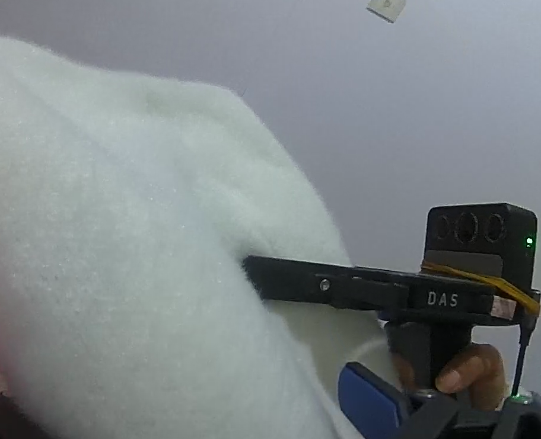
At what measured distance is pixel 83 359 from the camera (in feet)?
0.28

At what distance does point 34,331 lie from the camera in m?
0.09

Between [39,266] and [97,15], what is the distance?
140.5 centimetres

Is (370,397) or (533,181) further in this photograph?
(533,181)

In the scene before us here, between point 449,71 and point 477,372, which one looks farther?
point 449,71

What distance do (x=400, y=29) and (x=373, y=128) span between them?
0.30m

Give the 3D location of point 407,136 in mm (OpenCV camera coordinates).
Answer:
(363, -224, 1125)

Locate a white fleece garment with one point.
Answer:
(74, 228)

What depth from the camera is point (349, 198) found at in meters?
1.16

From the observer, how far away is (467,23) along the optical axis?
3.529 feet

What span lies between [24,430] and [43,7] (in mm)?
1589

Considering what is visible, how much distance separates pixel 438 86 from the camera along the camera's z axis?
110.2 centimetres

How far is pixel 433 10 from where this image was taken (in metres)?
1.09

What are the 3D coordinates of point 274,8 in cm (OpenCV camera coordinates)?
(2.4, -59.5, 114.8)

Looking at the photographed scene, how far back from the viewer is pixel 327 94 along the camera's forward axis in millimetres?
1146

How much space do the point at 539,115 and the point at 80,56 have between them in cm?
137.4

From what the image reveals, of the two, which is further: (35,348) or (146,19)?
(146,19)

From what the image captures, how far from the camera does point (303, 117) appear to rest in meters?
1.16
